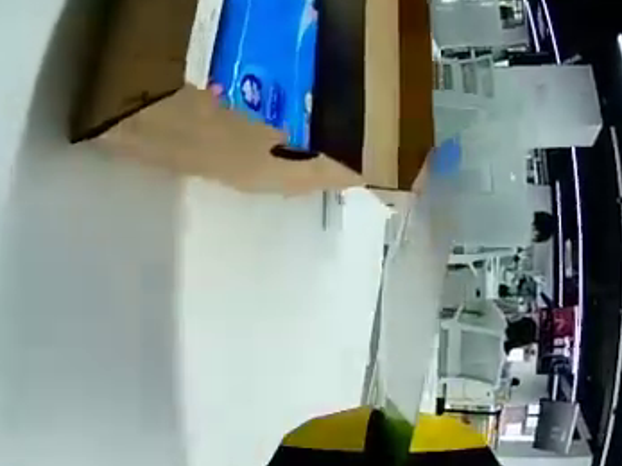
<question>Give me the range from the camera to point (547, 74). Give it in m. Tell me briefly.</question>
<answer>4.01 meters or so.</answer>
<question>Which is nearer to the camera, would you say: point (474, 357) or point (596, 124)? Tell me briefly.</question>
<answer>Point (474, 357), by the look of it.</answer>
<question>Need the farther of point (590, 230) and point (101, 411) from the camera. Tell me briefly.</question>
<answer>Probably point (590, 230).</answer>
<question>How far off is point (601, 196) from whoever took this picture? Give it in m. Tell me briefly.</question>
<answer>About 3.58 meters from the camera.</answer>
